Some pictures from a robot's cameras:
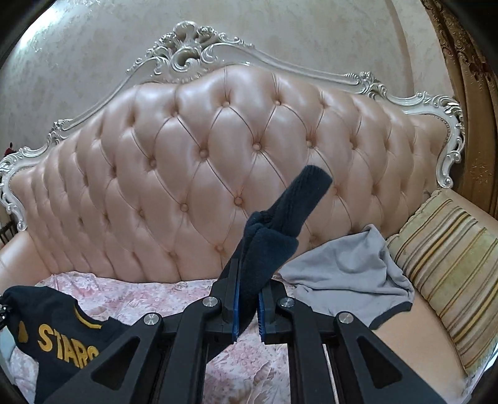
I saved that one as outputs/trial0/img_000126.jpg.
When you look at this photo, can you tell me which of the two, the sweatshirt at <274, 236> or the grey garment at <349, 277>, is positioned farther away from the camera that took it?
The grey garment.
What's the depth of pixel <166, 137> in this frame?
42.0 cm.
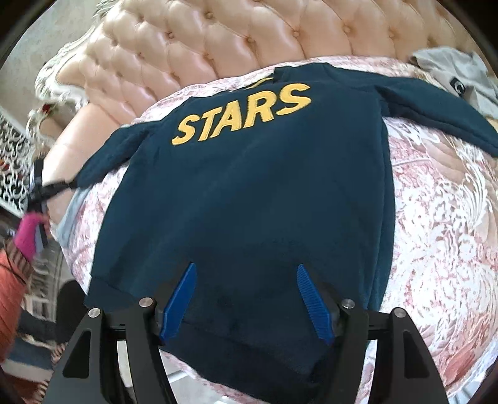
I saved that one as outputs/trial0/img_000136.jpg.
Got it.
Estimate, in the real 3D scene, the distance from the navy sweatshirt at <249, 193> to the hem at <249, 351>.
11.3 cm.
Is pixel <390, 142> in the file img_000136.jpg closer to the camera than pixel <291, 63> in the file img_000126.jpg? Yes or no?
Yes.
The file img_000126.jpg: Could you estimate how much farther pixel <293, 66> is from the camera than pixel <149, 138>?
7.9 cm.
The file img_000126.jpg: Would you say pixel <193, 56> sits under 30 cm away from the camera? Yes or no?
No.
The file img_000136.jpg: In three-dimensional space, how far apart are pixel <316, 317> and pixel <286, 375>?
5.4 cm.
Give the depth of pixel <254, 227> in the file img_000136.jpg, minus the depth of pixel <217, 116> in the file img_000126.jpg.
-28.9 cm.
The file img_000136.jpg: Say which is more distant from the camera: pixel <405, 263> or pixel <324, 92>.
Pixel <324, 92>.
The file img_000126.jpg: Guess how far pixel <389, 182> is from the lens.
44.8 cm.
